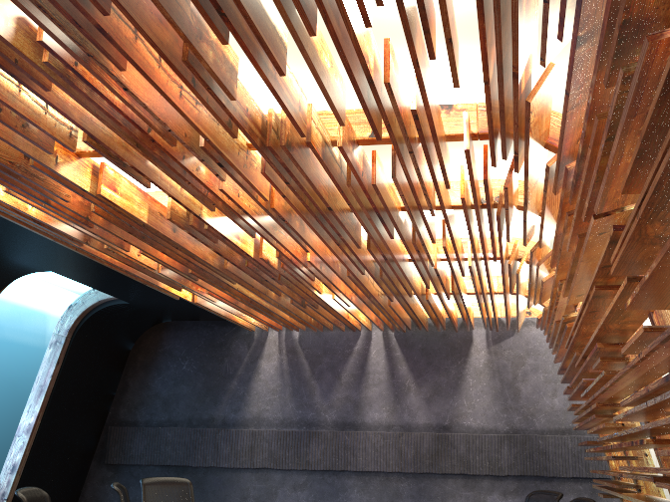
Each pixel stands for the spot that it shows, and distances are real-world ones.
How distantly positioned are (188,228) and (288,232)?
0.70 meters

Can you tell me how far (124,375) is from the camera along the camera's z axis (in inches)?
449

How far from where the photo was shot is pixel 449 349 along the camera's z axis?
1066 centimetres

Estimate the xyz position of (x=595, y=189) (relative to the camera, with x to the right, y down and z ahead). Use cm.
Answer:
(112, -26, 373)

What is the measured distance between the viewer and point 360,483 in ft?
34.5

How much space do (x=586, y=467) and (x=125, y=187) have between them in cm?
673

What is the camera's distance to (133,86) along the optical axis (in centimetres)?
371

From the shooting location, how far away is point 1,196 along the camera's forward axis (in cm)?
543

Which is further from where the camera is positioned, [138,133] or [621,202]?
[138,133]

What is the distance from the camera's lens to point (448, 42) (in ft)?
10.4

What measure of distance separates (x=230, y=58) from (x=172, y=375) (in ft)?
26.6

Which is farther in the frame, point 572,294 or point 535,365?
point 535,365

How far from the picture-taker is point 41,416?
32.2 ft

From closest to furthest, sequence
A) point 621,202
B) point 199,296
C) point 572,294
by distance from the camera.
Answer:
1. point 621,202
2. point 572,294
3. point 199,296

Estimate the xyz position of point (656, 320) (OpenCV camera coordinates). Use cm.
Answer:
(153, 32, 420)

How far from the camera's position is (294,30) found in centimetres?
310

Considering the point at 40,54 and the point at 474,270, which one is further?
the point at 474,270

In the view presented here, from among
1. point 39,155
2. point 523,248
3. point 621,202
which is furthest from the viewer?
point 523,248

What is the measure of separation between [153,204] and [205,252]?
3.64 feet

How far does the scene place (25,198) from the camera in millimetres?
5440

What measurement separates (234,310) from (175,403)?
208cm

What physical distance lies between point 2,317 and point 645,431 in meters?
8.32

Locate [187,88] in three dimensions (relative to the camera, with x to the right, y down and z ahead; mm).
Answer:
(-674, -746, 3952)
